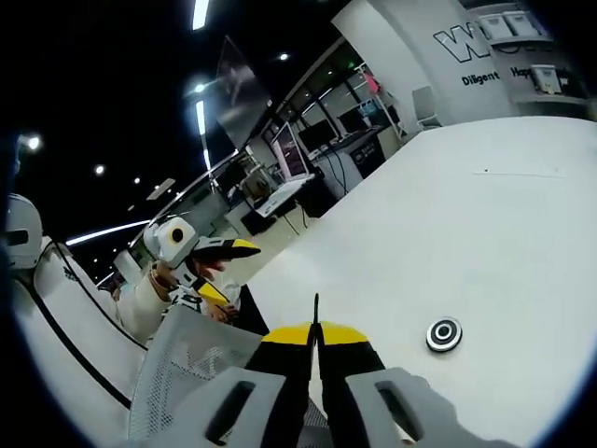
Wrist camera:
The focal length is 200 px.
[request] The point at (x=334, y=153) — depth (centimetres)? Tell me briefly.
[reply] The point at (x=334, y=153) lies at roughly 214.2 cm from the camera.
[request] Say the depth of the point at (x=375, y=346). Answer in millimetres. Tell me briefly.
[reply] From the viewpoint of this photo, the point at (x=375, y=346) is 211 mm away.
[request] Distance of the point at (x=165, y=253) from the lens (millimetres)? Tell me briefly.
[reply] Looking through the camera, the point at (x=165, y=253) is about 255 mm away.
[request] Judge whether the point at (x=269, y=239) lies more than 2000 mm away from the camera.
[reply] Yes
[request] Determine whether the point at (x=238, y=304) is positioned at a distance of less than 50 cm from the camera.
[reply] No
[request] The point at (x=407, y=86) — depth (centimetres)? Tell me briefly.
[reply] The point at (x=407, y=86) has a depth from the camera of 169.1 cm.
